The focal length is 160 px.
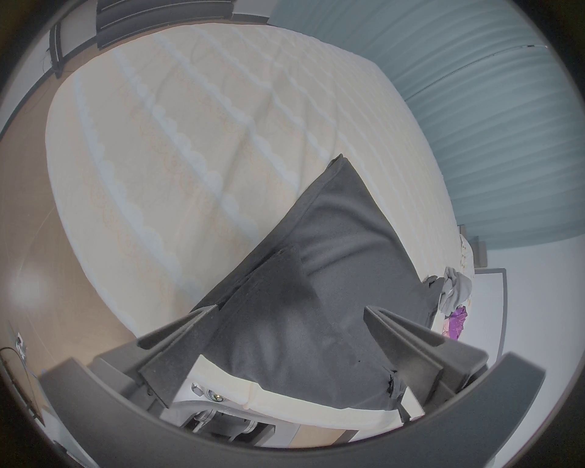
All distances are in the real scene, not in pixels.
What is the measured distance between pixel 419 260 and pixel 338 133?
37.8 cm

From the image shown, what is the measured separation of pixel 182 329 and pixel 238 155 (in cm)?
16.2

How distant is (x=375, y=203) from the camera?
24.8 cm

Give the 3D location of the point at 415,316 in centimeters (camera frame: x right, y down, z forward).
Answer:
(32.6, 21.6, 32.2)

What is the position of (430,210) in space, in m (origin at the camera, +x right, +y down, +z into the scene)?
(0.507, -0.085, 0.465)

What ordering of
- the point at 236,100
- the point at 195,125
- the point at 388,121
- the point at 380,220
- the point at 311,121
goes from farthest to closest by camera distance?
the point at 388,121, the point at 380,220, the point at 311,121, the point at 236,100, the point at 195,125

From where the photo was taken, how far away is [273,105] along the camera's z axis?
18.8cm

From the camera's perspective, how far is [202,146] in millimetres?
138

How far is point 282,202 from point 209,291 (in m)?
0.119

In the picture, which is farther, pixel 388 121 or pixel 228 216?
pixel 388 121

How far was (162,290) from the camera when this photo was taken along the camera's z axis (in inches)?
4.36

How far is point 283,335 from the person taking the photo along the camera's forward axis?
0.152m

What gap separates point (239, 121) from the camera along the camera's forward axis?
0.527ft

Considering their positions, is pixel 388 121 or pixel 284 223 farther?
pixel 388 121

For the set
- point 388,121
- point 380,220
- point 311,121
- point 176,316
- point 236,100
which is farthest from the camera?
point 388,121

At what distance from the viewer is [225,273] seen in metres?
0.140

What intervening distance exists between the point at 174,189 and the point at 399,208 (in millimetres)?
407

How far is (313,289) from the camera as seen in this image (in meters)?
0.177

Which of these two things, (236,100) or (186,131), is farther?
(236,100)

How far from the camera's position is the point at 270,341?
5.73 inches

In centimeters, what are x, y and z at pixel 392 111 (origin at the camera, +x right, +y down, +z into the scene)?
(40.2, -49.1, 46.6)

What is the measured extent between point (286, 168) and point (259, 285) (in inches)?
5.40

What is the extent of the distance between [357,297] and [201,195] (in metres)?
0.236
